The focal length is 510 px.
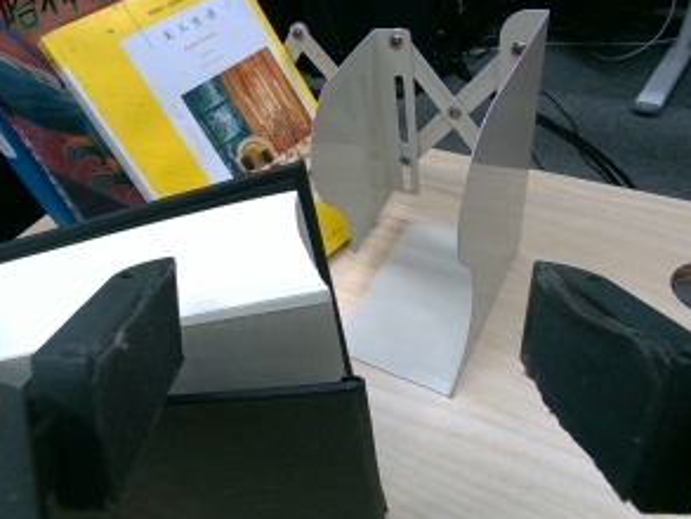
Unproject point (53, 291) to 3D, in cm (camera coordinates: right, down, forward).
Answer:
(-7.2, 0.8, 12.1)

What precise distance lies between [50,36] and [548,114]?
1574 millimetres

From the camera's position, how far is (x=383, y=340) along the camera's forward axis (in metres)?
0.345

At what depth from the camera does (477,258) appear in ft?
0.881

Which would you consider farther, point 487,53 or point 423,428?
point 487,53

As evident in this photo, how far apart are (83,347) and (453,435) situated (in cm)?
26.8

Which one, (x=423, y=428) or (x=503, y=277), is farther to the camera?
(x=503, y=277)

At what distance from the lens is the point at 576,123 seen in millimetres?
1559

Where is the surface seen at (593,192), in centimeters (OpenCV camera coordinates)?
(19.5, -5.3, 41.9)

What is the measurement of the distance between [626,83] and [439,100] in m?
1.630

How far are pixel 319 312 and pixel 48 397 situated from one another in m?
0.065

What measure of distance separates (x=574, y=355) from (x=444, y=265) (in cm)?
30.5

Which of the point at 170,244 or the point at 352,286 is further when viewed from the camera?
the point at 352,286

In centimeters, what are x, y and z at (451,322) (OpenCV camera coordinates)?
(7.0, 4.2, 34.8)

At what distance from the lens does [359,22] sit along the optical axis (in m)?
1.720

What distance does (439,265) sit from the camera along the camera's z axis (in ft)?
1.263

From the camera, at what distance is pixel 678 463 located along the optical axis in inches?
2.70

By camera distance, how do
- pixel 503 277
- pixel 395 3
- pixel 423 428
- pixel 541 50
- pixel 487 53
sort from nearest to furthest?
pixel 541 50
pixel 423 428
pixel 503 277
pixel 395 3
pixel 487 53

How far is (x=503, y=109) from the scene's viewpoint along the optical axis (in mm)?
230

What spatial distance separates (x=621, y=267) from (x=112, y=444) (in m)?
0.371

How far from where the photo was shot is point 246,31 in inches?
14.15

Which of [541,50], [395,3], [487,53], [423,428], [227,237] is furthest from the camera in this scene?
[487,53]

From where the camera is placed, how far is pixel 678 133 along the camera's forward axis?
1.466m
